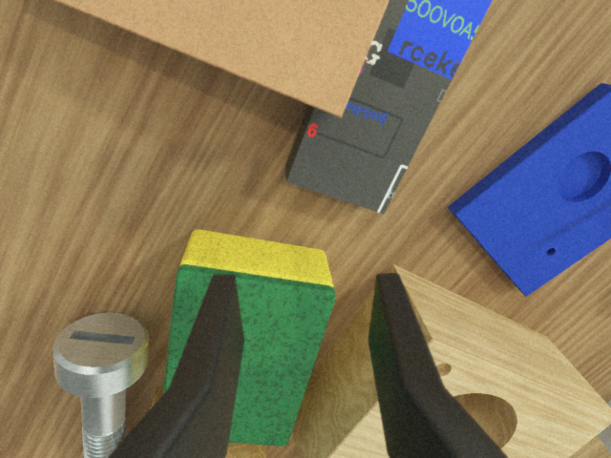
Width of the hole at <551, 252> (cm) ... 0.4 cm
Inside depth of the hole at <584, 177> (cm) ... 0.5 cm
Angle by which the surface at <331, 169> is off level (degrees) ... 0 degrees
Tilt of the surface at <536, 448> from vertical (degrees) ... 90 degrees
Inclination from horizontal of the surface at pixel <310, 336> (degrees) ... 0 degrees
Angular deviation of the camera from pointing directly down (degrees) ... 28 degrees
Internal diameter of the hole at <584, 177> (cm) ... 2.3 cm
